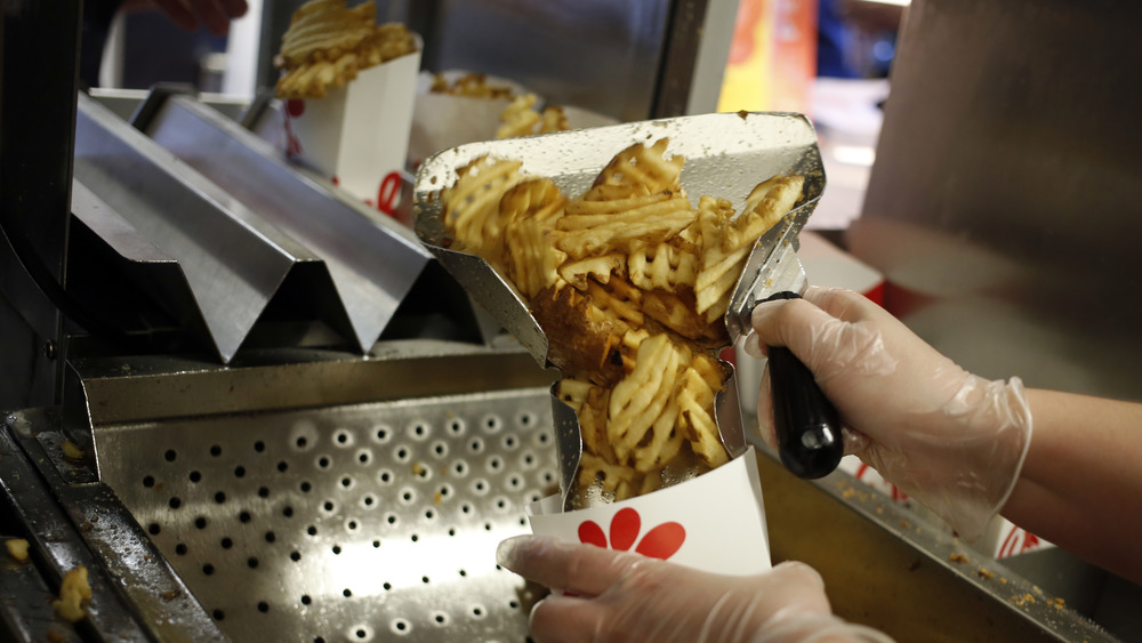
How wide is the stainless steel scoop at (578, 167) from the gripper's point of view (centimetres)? 19.2 cm
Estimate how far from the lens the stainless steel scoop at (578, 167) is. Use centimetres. 68.5 cm
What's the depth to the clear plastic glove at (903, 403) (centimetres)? 61.7 cm
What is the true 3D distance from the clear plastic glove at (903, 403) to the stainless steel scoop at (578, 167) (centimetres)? 19.8 cm
